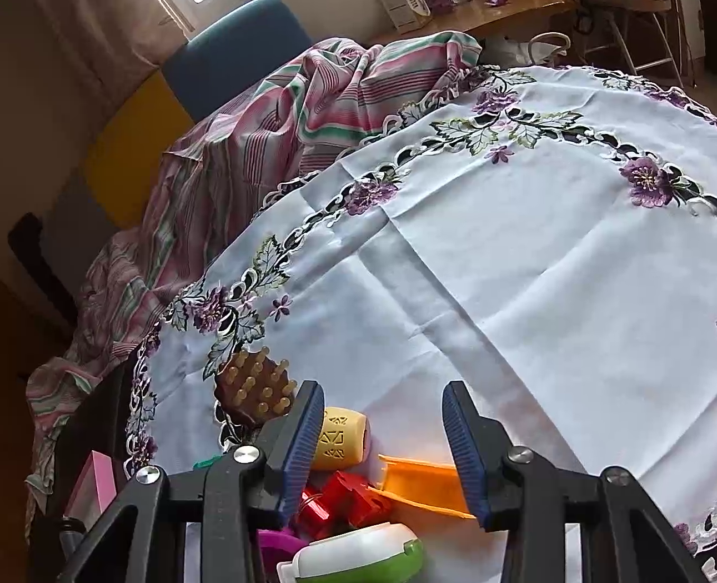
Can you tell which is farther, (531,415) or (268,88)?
(268,88)

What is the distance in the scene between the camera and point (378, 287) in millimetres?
280

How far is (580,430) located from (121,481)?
47.3 centimetres

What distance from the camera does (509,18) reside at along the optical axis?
1.840 feet

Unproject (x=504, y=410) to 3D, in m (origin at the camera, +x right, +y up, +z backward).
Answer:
(0.083, -0.068, -0.174)

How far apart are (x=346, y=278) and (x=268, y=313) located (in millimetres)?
91

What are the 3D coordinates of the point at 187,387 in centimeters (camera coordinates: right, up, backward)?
(-19.0, -10.4, -33.2)

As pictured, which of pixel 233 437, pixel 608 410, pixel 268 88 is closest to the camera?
pixel 608 410

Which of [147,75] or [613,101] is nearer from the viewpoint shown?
[613,101]

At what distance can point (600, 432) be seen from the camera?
0.445 ft

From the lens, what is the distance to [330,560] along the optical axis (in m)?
0.122

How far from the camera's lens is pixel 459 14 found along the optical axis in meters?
0.734

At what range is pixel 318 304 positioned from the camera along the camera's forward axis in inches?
11.97

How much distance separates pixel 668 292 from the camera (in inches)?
5.92

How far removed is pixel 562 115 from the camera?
293mm

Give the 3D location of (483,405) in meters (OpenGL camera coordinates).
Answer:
(0.073, -0.067, -0.183)

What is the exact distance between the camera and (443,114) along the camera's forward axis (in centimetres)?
38.3

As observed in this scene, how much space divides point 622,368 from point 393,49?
518 mm

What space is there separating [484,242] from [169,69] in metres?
0.944

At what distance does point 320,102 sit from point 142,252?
1.755 ft

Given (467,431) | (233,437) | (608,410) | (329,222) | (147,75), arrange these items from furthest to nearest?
(147,75) → (329,222) → (233,437) → (608,410) → (467,431)

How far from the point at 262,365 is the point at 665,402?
265 millimetres

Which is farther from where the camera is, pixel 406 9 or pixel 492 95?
pixel 406 9
